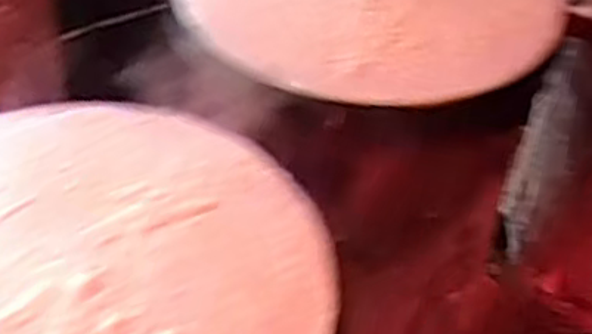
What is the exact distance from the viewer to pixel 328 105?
76.7 cm

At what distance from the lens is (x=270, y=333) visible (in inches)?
23.06

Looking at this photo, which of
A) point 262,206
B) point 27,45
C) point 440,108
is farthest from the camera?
point 27,45

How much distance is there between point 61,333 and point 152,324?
59 mm

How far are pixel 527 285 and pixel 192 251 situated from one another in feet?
2.553

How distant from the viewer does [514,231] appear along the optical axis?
1343 millimetres

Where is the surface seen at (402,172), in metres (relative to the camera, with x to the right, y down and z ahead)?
(0.103, 0.006, 0.841)

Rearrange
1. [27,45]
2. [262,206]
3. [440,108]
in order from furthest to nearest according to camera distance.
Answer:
1. [27,45]
2. [440,108]
3. [262,206]

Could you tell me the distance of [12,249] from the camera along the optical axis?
24.91 inches

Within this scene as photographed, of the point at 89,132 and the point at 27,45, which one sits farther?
the point at 27,45

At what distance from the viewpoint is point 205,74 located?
0.818 m

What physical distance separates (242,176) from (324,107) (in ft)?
0.395

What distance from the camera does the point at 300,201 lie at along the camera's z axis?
26.47 inches

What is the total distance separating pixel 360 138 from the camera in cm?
79.7

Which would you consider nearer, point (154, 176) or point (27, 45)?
point (154, 176)

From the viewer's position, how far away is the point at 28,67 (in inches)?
40.89

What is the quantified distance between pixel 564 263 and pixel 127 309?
2.562ft

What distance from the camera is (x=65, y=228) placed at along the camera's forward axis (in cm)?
64.8

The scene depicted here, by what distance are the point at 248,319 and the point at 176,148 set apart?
0.178 m

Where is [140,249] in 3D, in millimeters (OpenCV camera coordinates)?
(-111, 59, 628)

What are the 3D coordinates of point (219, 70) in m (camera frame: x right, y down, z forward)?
(-0.070, -0.087, 0.813)

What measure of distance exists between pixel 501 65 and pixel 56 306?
0.509 m

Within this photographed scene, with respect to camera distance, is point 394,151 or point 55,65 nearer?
point 394,151
